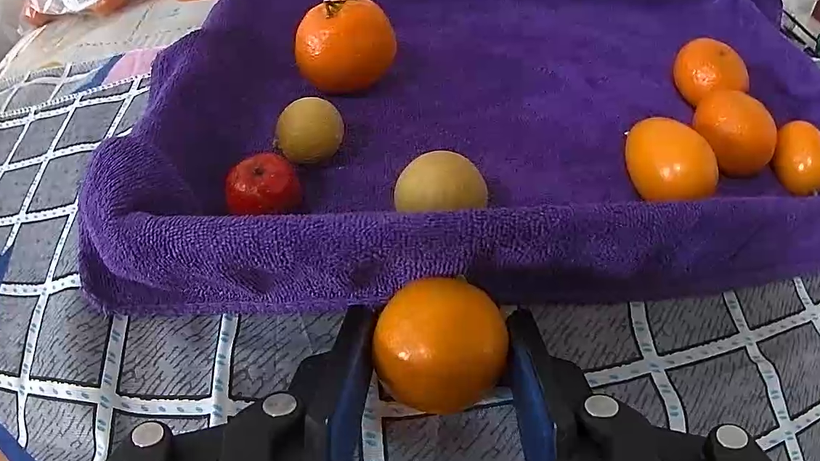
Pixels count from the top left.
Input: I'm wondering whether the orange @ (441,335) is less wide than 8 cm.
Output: Yes
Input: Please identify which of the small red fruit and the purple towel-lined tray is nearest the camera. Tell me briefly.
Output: The closer one is the small red fruit.
